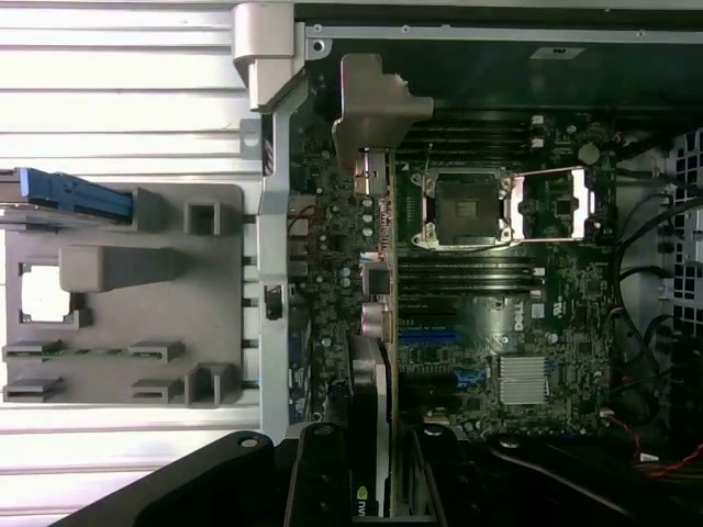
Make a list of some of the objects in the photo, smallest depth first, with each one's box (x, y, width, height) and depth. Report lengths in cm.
blue plastic part: [16, 168, 117, 55]; 27.9 cm
blue plastic part: [455, 370, 31, 19]; 39.3 cm
blue plastic part: [399, 330, 60, 15]; 39.9 cm
silver heatsink: [499, 356, 49, 49]; 40.0 cm
green computer motherboard: [291, 114, 327, 324]; 40.2 cm
gray plastic tray: [3, 184, 240, 222]; 40.6 cm

